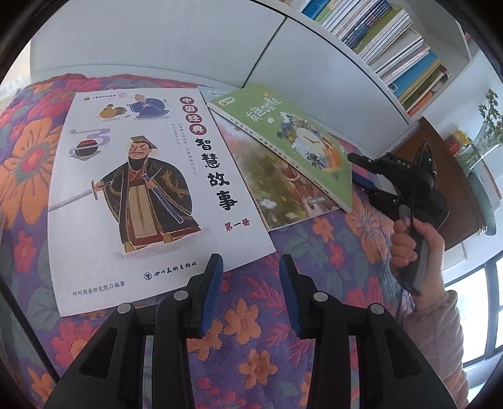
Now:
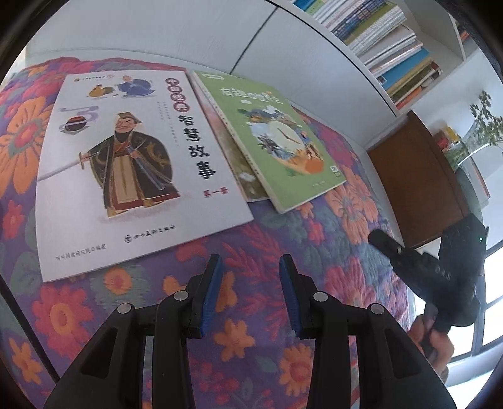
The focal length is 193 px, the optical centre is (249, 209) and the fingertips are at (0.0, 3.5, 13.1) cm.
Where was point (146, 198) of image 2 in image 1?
[165, 233]
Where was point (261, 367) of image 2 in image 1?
[283, 392]
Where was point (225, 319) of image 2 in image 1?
[249, 350]
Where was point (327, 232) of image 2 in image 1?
[347, 254]
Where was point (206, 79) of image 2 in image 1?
[221, 97]
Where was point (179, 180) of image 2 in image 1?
[199, 212]
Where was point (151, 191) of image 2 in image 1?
[170, 224]
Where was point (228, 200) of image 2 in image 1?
[250, 231]
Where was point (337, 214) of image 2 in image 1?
[356, 234]
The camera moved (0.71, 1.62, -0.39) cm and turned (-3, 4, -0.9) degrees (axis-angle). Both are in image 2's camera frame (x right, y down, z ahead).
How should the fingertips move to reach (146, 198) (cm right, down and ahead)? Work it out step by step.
Match in image 1: (165, 233)
Lens distortion: too large to triangulate
Depth by eye ≈ 12.1 cm
Right of the camera ≈ -7.2 cm
Down from the camera ≈ -0.8 cm
Offset = (right, down, depth) - fingertips = (-7.2, -0.8, 12.1) - (0.0, 3.5, 13.1) = (-7.2, -4.3, -1.0) cm
Between the fingers? no
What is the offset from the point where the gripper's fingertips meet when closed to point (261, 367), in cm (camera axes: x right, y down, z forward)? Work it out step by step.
Match in image 1: (283, 392)
Lens distortion: too large to triangulate
Depth by eye ≈ 10.7 cm
Right of the camera ≈ 0.9 cm
Down from the camera ≈ 11.6 cm
Offset = (right, down, depth) - fingertips = (0.9, 11.6, 10.7) - (0.0, 3.5, 13.1) = (0.9, 8.1, -2.4) cm
Between the fingers? no
